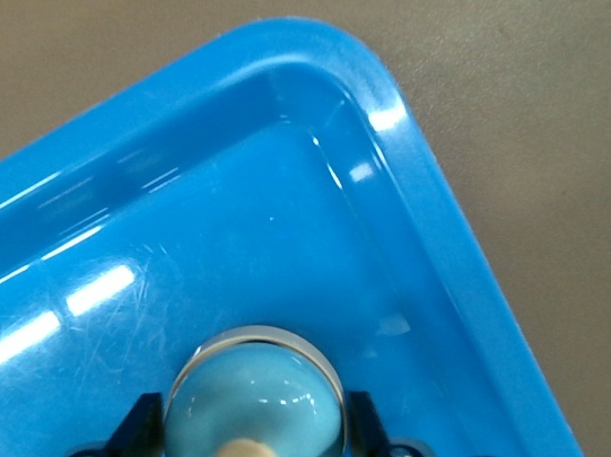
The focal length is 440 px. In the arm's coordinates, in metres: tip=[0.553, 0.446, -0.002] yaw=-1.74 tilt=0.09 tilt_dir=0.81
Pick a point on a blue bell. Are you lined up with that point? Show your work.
Blue bell: at (255, 428)
Going straight down, the gripper lands at: (255, 409)
Error right in the image ~ 0.006 m
Error up in the image ~ 0.012 m (as if seen from straight overhead; perspective puts the point's pixel below the landing spot)
Image right, in the arm's axes = (cos(yaw), sin(yaw)) = (cos(-1.74), sin(-1.74)) = (-0.168, -0.986)
Image up, in the arm's axes = (-sin(yaw), cos(yaw)) = (0.986, -0.168)
Move = error right * image right + error up * image up = 0.006 * (-0.168, -0.986) + 0.012 * (0.986, -0.168) = (0.011, -0.008) m
Target = tip + move = (0.553, 0.446) + (0.011, -0.008) = (0.564, 0.438) m
Distance to move = sqrt(0.011**2 + (-0.008)**2) = 0.014 m
Lined up (within 0.02 m)? 0.014 < 0.02, so yes
